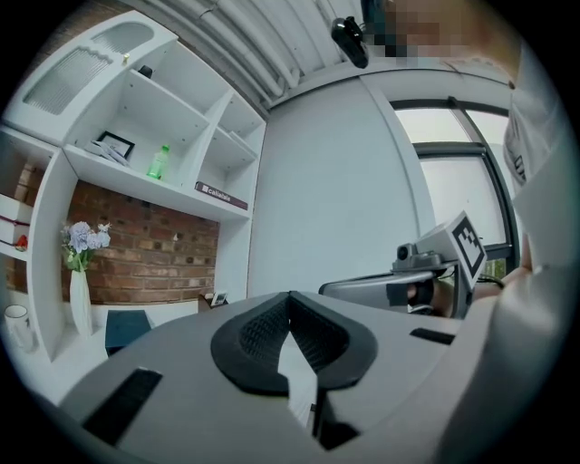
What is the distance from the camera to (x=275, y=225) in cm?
93.7

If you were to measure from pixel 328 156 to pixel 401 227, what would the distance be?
0.639m

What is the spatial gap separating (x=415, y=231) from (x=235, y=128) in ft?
4.015

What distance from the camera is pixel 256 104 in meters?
1.166

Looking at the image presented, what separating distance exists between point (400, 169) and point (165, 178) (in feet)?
3.943

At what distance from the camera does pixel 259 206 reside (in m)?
1.058

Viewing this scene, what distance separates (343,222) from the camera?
0.724 m

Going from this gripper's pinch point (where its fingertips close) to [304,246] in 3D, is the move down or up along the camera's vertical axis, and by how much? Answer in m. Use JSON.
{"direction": "down", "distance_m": 0.061}

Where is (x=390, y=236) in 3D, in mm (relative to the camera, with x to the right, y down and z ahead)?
(514, 47, 594)

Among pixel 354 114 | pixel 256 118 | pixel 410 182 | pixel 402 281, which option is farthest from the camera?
pixel 354 114

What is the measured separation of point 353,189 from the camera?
0.729 metres

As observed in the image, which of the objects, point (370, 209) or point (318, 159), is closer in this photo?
point (370, 209)

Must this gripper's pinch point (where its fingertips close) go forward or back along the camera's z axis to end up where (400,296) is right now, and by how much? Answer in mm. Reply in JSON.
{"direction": "back", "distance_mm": 27}

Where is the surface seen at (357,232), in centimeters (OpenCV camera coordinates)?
(36.7, 3.0, 67.7)

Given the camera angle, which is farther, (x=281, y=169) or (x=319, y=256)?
(x=281, y=169)

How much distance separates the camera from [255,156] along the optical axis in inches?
26.14

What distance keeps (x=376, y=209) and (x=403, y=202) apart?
0.509 ft

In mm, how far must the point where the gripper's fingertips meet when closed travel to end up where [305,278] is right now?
697

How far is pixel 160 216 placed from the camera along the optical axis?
0.502 metres

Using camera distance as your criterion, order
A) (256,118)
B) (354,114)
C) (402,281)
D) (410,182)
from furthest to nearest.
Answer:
(354,114) → (256,118) → (410,182) → (402,281)

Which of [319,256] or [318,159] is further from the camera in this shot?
[318,159]

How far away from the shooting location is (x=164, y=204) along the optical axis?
44.1 centimetres

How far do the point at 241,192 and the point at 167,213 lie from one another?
38.7cm

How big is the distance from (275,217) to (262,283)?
46.6 cm

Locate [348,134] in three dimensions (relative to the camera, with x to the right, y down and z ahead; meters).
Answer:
(0.427, -0.656, 0.813)

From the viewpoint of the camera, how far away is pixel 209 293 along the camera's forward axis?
69.2 centimetres

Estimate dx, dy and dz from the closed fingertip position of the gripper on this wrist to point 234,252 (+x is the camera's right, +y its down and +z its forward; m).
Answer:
(-0.269, 0.071, 0.518)
